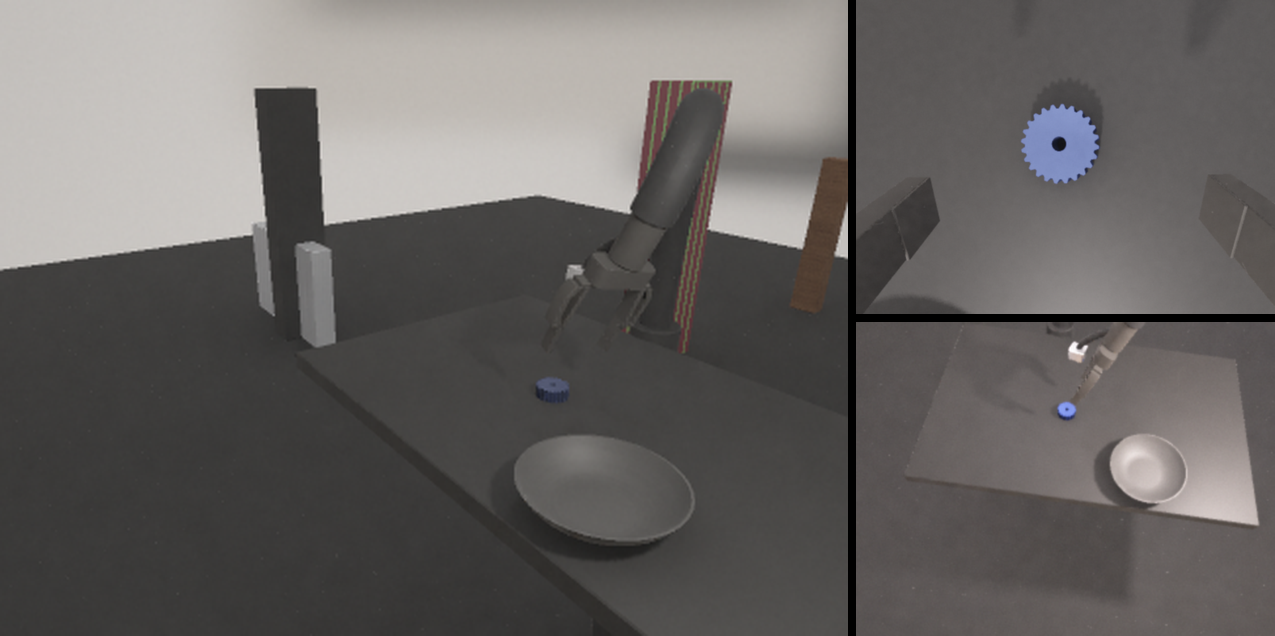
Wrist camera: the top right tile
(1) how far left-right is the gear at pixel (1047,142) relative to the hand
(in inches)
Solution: left 0.5 inches
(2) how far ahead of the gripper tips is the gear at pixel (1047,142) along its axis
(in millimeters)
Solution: about 72 millimeters
